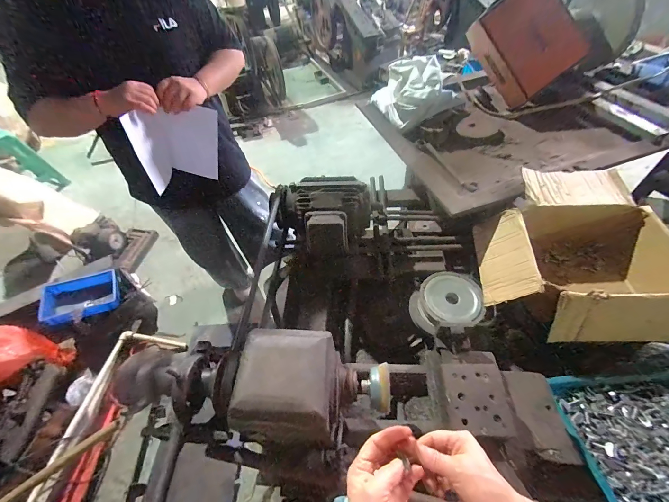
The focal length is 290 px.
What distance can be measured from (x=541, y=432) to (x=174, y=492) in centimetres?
125.1

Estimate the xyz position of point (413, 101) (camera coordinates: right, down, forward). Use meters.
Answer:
(0.277, -0.527, 1.030)

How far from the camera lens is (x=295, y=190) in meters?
0.808

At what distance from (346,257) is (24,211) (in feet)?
7.290

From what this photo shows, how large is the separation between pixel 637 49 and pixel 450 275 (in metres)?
1.670

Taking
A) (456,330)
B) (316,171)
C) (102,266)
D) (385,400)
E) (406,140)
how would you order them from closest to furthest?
(385,400)
(456,330)
(406,140)
(102,266)
(316,171)

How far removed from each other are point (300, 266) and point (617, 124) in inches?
47.69

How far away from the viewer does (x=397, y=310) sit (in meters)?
0.849

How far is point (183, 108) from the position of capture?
2.547 feet

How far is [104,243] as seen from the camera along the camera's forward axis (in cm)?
189.7

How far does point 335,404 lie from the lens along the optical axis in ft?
1.441

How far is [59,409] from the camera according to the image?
3.978 ft

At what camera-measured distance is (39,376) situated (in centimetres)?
127.2

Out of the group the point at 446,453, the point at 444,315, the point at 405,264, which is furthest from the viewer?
the point at 405,264

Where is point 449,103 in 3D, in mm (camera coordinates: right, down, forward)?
(424, -542, 1077)

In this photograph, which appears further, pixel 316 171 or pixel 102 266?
pixel 316 171

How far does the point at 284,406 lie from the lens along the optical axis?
0.408 m

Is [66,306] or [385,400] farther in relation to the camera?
[66,306]

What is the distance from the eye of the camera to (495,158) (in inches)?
38.81

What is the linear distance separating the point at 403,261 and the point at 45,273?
242.6 cm

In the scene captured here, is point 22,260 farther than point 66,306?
Yes

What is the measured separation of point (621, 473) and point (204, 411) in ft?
2.627

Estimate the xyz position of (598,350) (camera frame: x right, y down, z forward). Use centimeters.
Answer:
(66.3, 25.0, 73.8)
